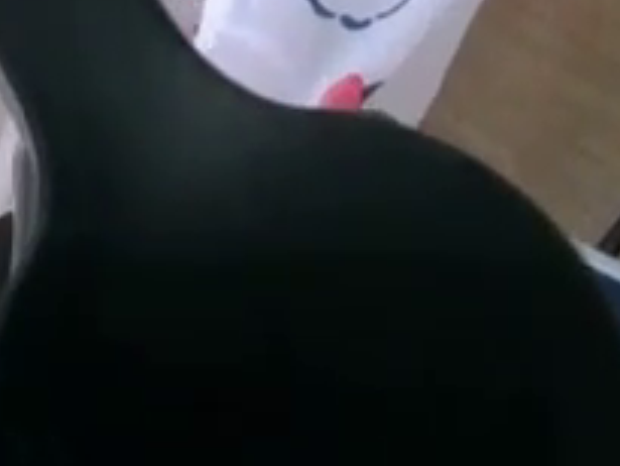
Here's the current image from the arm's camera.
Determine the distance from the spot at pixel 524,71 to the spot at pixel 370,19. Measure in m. Roughly 0.085 meters.
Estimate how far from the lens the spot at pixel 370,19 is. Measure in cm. Maybe 18.9 centimeters.
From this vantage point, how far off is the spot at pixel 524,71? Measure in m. Roughly 0.263 meters.
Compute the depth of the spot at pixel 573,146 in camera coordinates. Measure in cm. I'd estimate 25.4 centimeters.
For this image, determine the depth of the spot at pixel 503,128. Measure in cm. The depth is 26.0 centimeters.
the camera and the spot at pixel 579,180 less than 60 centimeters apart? Yes.
